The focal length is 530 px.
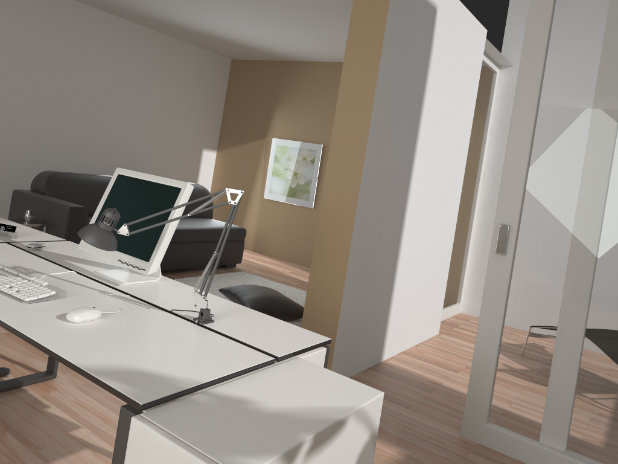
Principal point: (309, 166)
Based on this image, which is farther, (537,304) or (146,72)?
(146,72)

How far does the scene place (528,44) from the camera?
2.76 metres

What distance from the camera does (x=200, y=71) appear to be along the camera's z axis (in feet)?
23.9

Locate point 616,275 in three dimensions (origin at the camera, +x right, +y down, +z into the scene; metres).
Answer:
(1.43, 0.51, 2.47)

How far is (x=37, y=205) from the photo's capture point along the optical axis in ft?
14.7

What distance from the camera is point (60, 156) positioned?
228 inches

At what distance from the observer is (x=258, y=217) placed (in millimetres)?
7215

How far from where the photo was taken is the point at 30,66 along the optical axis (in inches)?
213

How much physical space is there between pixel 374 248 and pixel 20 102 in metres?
4.06

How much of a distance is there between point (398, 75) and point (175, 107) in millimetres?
4360

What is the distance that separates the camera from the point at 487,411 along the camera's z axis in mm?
2717

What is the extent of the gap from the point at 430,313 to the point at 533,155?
2.12 metres

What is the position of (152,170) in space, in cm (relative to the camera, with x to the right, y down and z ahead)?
(-201, 5, 686)

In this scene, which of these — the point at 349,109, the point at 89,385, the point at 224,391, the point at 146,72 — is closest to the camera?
the point at 224,391

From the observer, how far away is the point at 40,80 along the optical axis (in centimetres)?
551

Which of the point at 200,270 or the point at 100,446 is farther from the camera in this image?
the point at 200,270

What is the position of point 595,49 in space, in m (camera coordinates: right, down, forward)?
(1.40, -0.57, 2.61)

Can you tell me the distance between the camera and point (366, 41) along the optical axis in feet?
10.5

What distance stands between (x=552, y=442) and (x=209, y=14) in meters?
4.58

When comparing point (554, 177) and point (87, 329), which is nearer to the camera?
point (87, 329)

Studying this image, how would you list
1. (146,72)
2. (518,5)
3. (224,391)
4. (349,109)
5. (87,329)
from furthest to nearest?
(146,72) > (518,5) > (349,109) > (87,329) > (224,391)

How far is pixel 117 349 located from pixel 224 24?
4.74 m

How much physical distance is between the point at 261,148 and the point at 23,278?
549 centimetres
